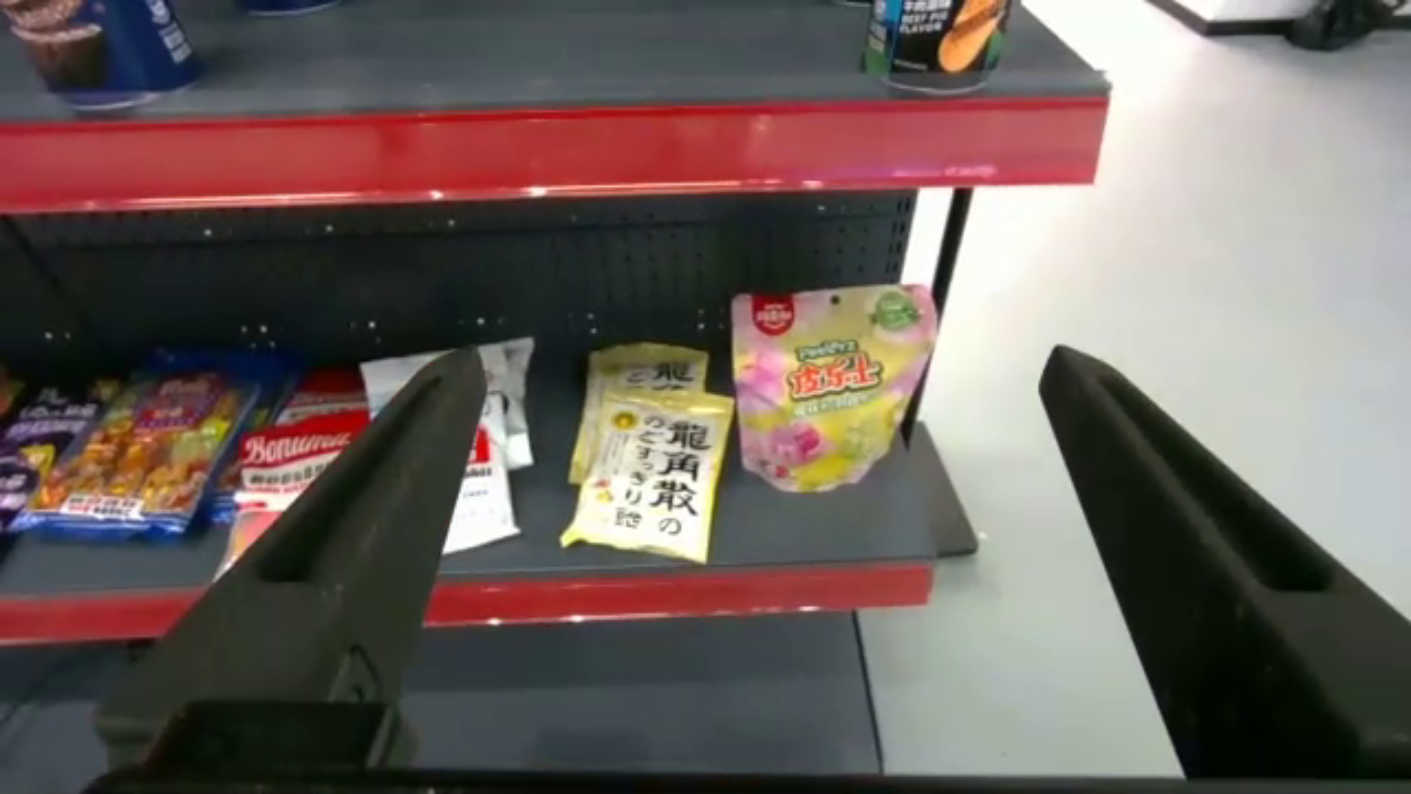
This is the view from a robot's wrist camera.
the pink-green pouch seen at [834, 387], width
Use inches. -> 6.4 inches
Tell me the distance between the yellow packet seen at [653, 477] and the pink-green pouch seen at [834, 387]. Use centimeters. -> 18.5 centimeters
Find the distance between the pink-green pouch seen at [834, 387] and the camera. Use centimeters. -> 61.6 centimeters
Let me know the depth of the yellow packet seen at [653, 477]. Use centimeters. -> 67.0 centimeters
